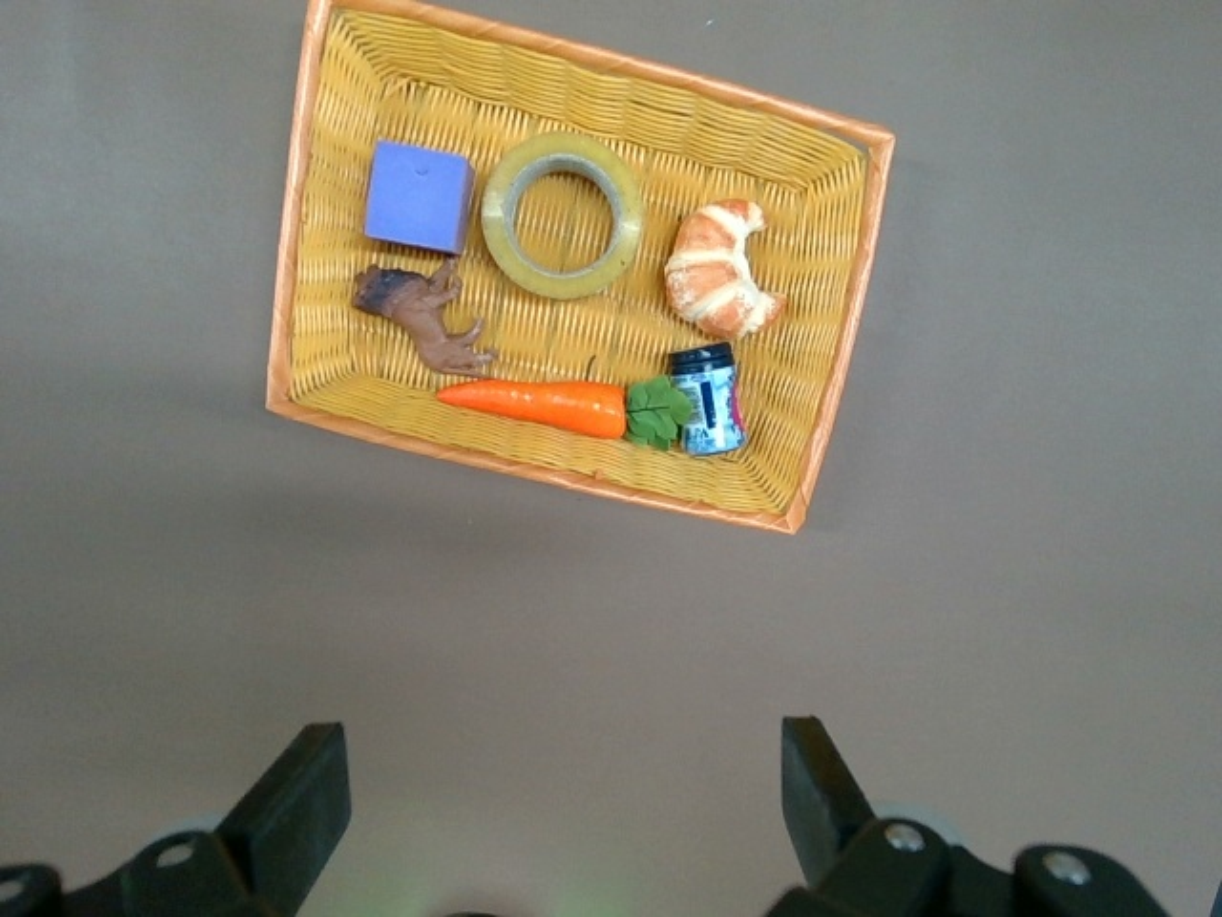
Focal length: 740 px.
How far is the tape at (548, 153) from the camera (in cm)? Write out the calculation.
Physical size: about 11.3 cm
Edge pixels: (525, 141), (599, 290)
Size in pixels = sqrt((599 - 525)^2 + (290 - 141)^2) = 166 px
Distance = focal length * physical size / size in pixels = 740 * 11.3 / 166 = 50.4 cm
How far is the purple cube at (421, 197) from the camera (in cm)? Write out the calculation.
Physical size: about 6.4 cm
Edge pixels: (372, 188), (469, 206)
Size in pixels = sqrt((469 - 372)^2 + (206 - 188)^2) = 99 px
Distance = focal length * physical size / size in pixels = 740 * 6.4 / 99 = 47.8 cm
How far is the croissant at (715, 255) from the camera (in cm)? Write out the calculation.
Physical size: about 9.5 cm
Edge pixels: (702, 207), (737, 336)
Size in pixels = sqrt((737 - 702)^2 + (336 - 207)^2) = 134 px
Distance = focal length * physical size / size in pixels = 740 * 9.5 / 134 = 52.5 cm
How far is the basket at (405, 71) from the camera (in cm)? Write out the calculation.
Physical size: about 39.3 cm
Edge pixels: (286, 197), (853, 329)
Size in pixels = sqrt((853 - 286)^2 + (329 - 197)^2) = 582 px
Distance = focal length * physical size / size in pixels = 740 * 39.3 / 582 = 50.0 cm
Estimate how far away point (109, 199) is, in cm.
54.1
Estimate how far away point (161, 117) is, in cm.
53.3
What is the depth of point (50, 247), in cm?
54.4
